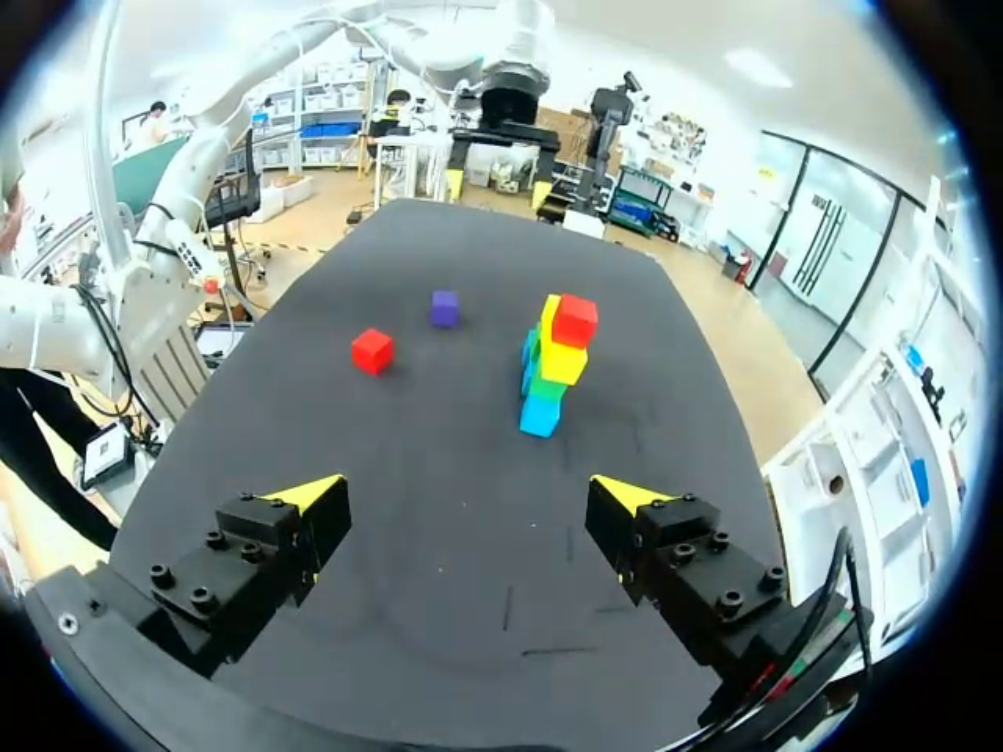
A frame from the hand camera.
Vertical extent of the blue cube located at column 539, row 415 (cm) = 3
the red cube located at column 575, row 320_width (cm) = 3
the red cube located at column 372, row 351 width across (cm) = 4
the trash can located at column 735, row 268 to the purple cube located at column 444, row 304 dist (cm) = 456
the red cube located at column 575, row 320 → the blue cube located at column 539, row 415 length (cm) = 9
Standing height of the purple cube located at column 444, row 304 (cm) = 3
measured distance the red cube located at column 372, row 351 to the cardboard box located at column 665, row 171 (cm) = 490
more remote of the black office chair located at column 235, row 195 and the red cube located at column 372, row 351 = black office chair
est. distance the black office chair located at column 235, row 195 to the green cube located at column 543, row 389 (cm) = 199
